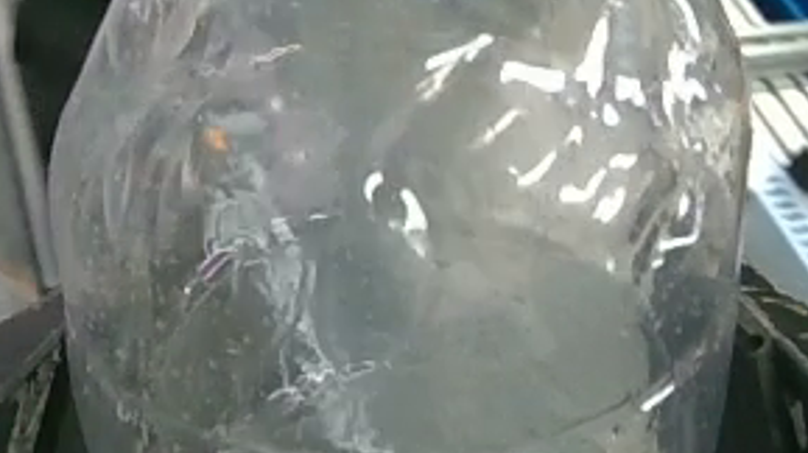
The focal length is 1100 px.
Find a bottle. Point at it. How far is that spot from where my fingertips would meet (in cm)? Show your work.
Where the fingertips would meet: at (420, 222), depth ~ 14.9 cm
Bottle: at (417, 250), depth ~ 7.8 cm
Ahead = object depth - fingertip depth = 7.8 - 14.9 = -7.1 cm
Right of the fingertips ~ 0.1 cm
Down from the fingertips ~ -0.7 cm
Distance = sqrt(ahead**2 + right**2 + down**2) = sqrt((-7.1)**2 + 0.1**2 + (-0.7)**2) = 7.1 cm
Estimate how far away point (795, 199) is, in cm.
76.3
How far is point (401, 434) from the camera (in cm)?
8.1
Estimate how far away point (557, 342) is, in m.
0.082
